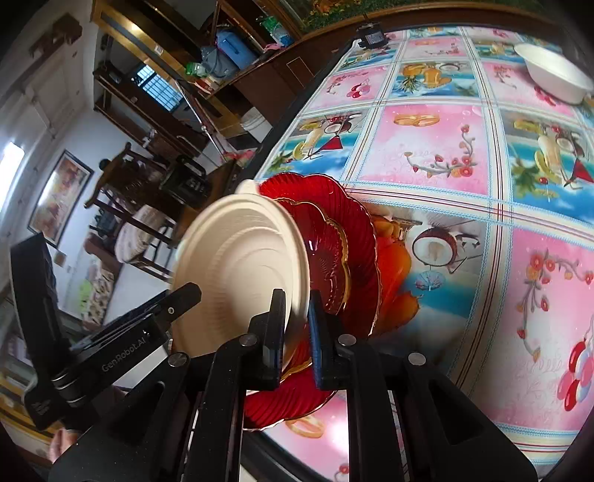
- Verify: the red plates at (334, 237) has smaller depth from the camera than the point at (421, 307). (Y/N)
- N
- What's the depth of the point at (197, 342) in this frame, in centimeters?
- Estimated at 16.3 centimeters.
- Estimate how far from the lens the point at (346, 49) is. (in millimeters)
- Maybe 383 millimeters.
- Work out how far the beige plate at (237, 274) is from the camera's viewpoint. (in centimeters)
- That's 17.3 centimeters.
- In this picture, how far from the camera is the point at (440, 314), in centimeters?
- Roughly 11.5 centimeters.
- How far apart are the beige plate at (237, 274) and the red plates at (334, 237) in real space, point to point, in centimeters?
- Somewhere around 7.8 centimeters.
